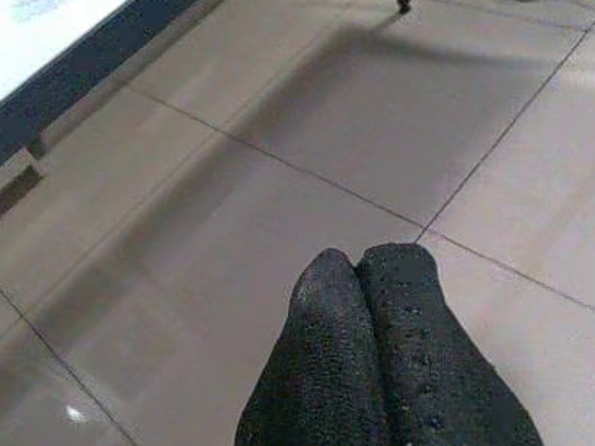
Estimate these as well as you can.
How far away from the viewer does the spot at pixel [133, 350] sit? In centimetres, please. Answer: The estimated depth of the spot at pixel [133, 350] from the camera is 98.8 centimetres.
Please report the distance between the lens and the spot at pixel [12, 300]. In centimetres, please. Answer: Along the camera's viewing axis, the spot at pixel [12, 300] is 112.6 centimetres out.
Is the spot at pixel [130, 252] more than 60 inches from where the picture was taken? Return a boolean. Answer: False
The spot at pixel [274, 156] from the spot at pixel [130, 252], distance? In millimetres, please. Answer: In the real scene, the spot at pixel [274, 156] and the spot at pixel [130, 252] are separated by 331 millimetres, point to point.
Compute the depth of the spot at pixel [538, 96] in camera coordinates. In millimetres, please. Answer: The camera is separated from the spot at pixel [538, 96] by 1055 millimetres.
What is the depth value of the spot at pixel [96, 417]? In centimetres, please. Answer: The spot at pixel [96, 417] appears at a camera distance of 93.4 centimetres.
